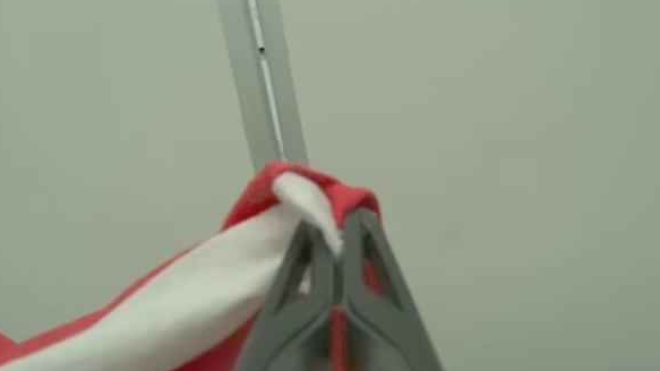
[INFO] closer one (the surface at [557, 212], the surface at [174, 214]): the surface at [557, 212]
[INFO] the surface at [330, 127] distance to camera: 70.8cm
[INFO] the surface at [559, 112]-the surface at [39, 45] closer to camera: the surface at [559, 112]
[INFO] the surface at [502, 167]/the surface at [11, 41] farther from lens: the surface at [11, 41]
